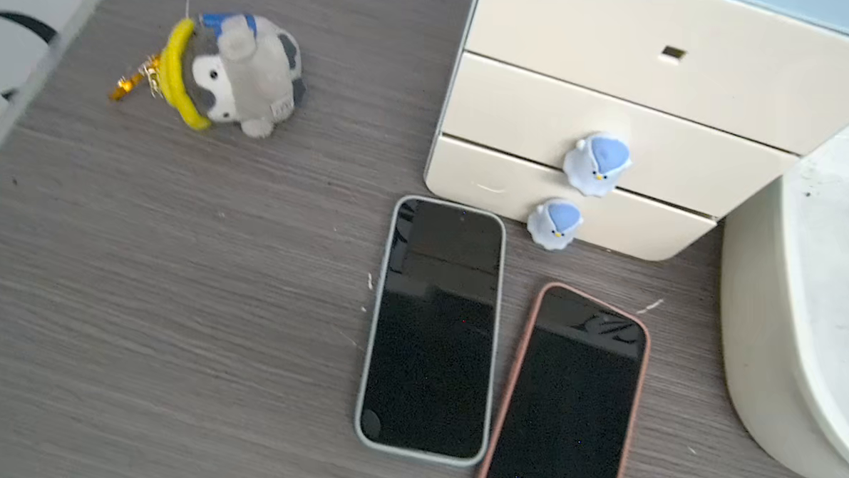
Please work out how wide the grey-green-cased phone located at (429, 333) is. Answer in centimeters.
7.5cm
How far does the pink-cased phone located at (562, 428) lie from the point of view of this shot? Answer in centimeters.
27.5cm
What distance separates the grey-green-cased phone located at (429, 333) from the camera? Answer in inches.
11.1in
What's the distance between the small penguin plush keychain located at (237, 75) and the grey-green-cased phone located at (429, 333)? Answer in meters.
0.179m
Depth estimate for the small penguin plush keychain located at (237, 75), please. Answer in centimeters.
27.5cm
